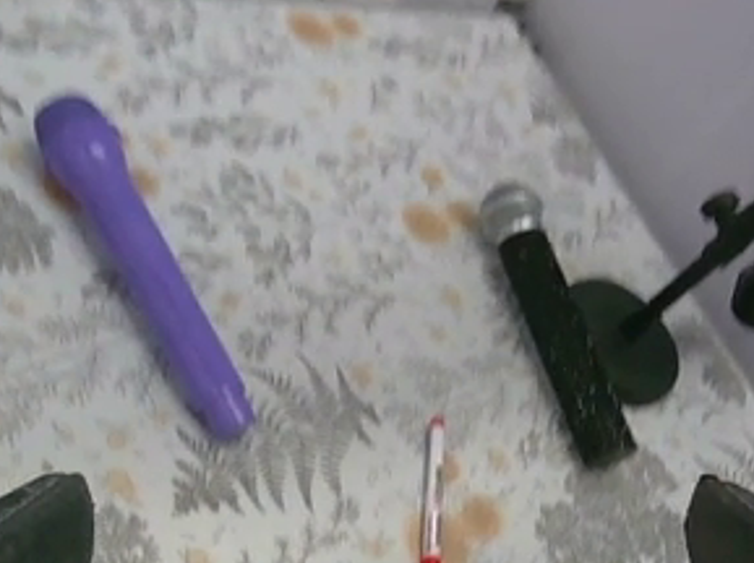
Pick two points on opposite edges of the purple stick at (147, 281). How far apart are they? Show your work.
True size ≈ 22.7 cm
Edges: (57, 101), (226, 439)
Apparent size = √((226 − 57)² + (439 − 101)²) = 378 px
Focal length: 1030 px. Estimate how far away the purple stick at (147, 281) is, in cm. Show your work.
Depth = focal length × true size / apparent size = 1030 × 22.7 / 378 = 61.9 cm
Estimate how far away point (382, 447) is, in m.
0.641
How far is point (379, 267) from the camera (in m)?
0.724
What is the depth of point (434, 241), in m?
0.767
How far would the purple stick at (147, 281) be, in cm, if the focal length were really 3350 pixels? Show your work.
Depth = focal length × true size / apparent size = 3350 × 22.7 / 378 = 201.2 cm
